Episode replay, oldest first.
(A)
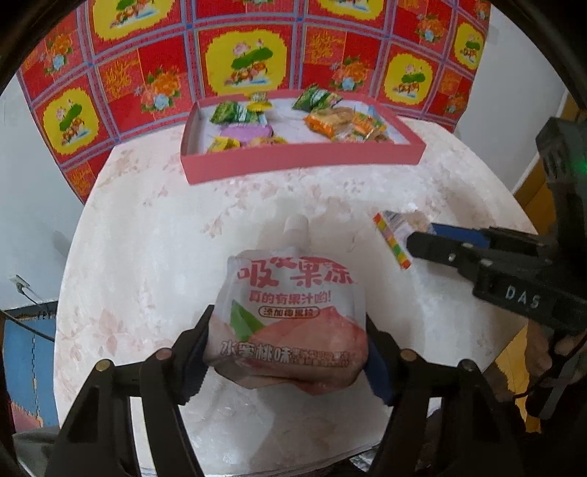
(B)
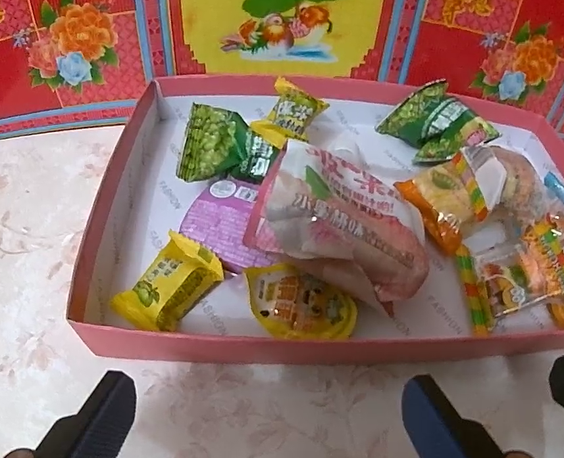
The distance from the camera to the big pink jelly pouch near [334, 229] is 0.14 meters.
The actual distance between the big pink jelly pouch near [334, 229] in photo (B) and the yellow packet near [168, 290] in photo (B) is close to 0.07 meters.
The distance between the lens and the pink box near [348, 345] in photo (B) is 0.13 meters.
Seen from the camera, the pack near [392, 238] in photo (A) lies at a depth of 0.16 meters.
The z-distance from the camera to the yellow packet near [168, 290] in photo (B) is 0.15 meters.
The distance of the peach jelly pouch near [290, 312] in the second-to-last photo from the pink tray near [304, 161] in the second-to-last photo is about 0.16 meters.
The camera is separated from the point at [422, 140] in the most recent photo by 0.24 meters.
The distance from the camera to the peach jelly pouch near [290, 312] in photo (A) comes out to 0.09 meters.
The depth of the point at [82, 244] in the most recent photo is 0.15 meters.
